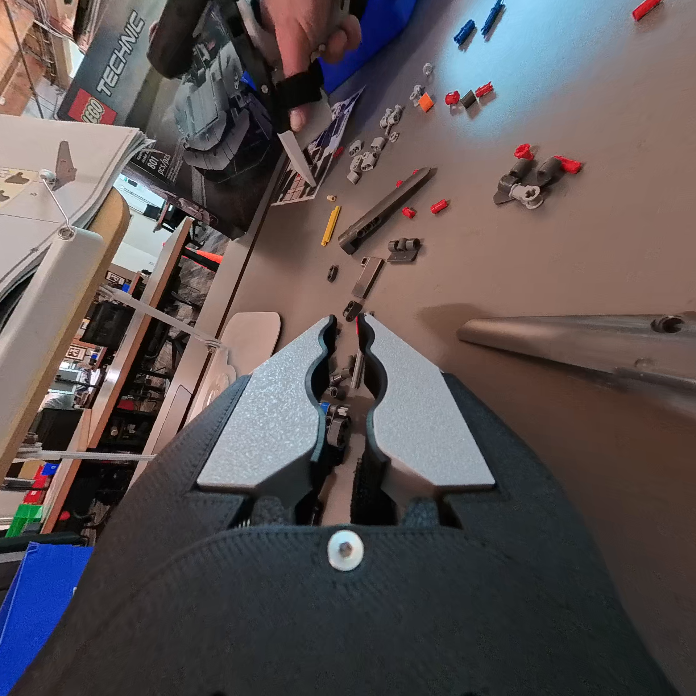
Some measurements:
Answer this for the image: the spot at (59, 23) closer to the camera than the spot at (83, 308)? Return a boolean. False
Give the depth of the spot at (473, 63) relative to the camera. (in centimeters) 22.0
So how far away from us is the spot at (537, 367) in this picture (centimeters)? 12.3
